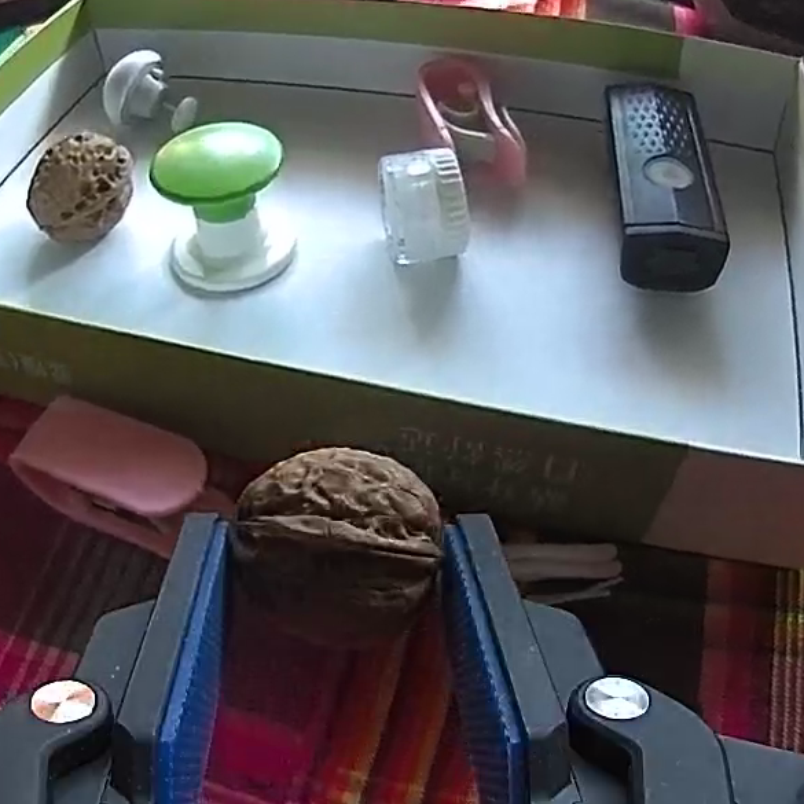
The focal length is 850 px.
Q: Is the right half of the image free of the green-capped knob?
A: Yes
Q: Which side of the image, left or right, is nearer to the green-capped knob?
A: Left
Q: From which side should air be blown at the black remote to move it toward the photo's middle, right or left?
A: Right
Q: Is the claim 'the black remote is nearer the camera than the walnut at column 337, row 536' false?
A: Yes
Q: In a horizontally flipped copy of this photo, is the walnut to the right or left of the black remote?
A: Right
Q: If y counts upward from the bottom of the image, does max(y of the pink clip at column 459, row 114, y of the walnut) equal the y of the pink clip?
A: Yes
